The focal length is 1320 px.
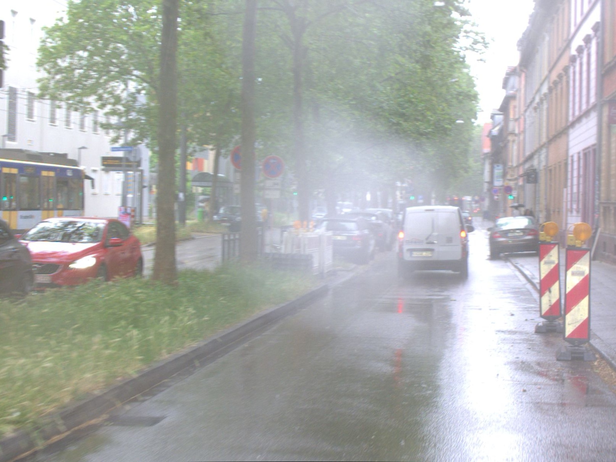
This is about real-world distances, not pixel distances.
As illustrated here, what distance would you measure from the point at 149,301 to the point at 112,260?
685 cm

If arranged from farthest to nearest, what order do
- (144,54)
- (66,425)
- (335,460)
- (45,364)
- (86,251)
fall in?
(144,54), (86,251), (45,364), (66,425), (335,460)

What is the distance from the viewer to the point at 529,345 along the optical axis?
49.7ft

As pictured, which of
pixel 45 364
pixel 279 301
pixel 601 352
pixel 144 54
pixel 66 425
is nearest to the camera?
pixel 66 425

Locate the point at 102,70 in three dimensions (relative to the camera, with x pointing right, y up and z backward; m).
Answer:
(-8.58, 6.66, -54.99)

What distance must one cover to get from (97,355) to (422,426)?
8.87ft

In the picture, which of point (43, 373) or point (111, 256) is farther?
point (111, 256)

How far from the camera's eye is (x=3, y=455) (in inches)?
309

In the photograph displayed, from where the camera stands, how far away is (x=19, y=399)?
29.7 ft

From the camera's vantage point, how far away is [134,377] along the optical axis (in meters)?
11.4

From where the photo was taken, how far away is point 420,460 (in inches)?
339

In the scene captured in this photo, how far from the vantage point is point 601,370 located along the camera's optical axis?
14.3 metres

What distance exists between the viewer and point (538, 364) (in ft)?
48.9

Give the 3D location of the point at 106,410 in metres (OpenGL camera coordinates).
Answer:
(-1.57, -1.39, -10.26)

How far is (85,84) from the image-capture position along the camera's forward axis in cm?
5558

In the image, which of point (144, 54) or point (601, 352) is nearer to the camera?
point (601, 352)

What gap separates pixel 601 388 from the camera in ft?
48.5

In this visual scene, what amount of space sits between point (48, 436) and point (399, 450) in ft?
7.79

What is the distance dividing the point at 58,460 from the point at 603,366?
7.28 m

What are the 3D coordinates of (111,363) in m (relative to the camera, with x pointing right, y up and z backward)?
(-1.65, -1.10, -11.04)

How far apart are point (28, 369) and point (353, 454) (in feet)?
8.99

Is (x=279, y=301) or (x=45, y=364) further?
(x=279, y=301)

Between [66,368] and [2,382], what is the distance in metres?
0.81
